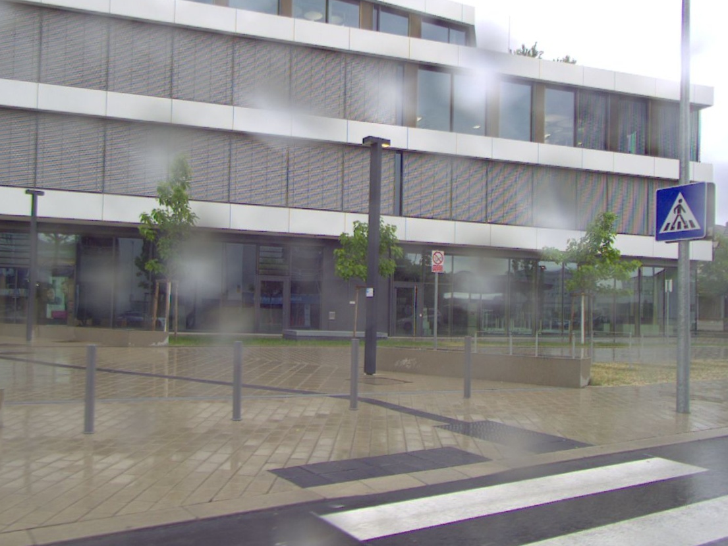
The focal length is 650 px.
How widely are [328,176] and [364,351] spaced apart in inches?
736

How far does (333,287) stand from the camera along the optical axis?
103ft

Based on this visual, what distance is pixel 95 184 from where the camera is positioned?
1042 inches

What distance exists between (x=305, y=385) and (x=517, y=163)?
27184 millimetres

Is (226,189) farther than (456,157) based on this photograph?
No

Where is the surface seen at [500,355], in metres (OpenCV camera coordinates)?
(2.50, 1.49, 12.37)

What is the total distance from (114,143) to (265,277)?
1286cm

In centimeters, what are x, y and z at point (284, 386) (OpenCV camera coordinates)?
(-123, 169, 990)

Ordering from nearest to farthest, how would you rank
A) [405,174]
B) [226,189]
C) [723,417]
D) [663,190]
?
1. [723,417]
2. [663,190]
3. [226,189]
4. [405,174]

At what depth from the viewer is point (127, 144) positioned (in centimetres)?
2701

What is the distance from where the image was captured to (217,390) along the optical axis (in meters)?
9.10

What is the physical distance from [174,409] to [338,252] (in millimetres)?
7982

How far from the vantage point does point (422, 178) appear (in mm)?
32491

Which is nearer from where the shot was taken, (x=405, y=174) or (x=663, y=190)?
(x=663, y=190)

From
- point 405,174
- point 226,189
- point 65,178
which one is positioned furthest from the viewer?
point 405,174

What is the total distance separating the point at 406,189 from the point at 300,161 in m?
5.44

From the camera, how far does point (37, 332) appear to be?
2073 centimetres

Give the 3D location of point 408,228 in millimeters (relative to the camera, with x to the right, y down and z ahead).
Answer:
(2064, -2033, 31581)

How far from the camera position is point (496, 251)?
1363 inches

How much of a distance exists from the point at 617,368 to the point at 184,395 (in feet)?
31.0

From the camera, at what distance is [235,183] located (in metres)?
28.8

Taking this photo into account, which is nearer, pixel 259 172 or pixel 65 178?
pixel 65 178

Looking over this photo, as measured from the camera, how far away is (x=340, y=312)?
31.4m
